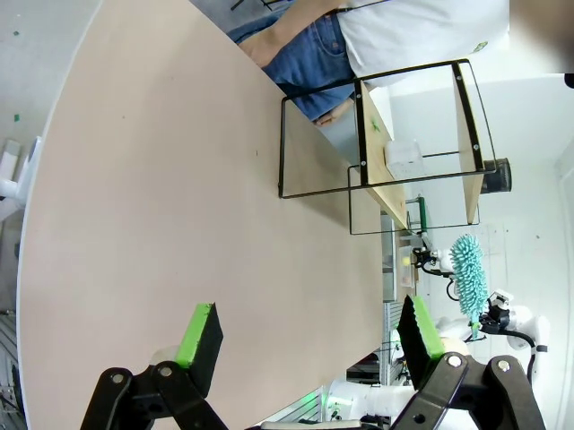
Estimate how far the surface at 553,265 lies from the surface at 411,417 in the physical scene. Measure in cm. Round it.
Around 374 centimetres.
How much distance separates the camera from the surface at 204,335? Measure in cm. Round it.
Around 12 centimetres.
If you stretched a string from the surface at 403,284 straight to the surface at 244,150, how long would it be? Measure in cm. Round it.
Around 193 centimetres.
Please report the distance between the lens and the surface at 509,195. Measure in cm. Round it.
Around 292 centimetres.
